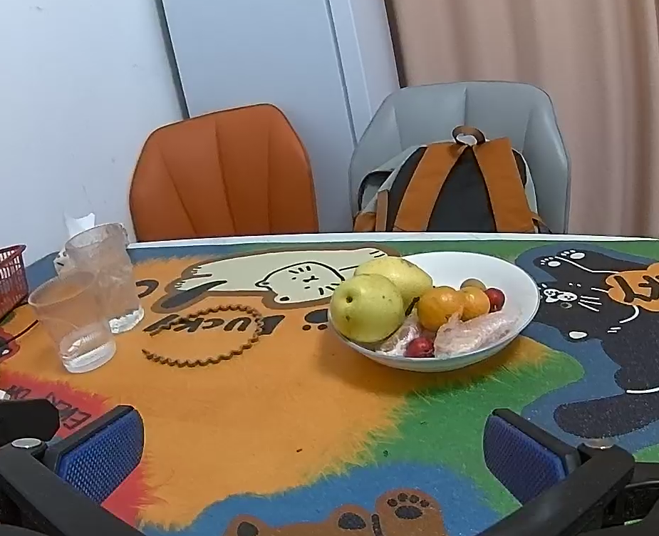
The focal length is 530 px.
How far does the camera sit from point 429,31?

approximately 160.9 centimeters

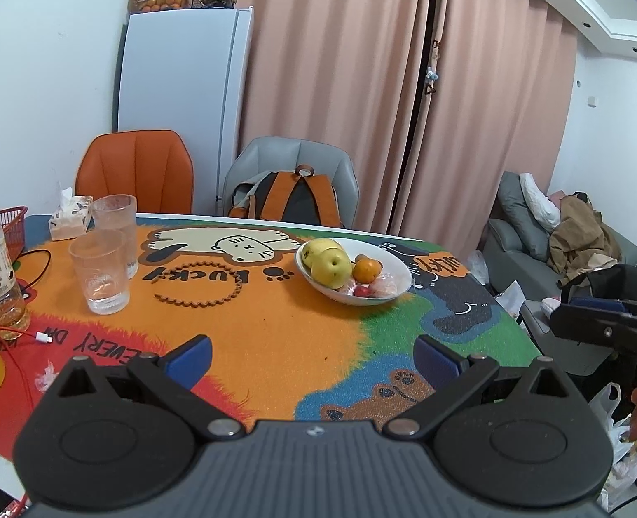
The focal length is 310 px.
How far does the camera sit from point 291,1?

approximately 125.5 centimeters

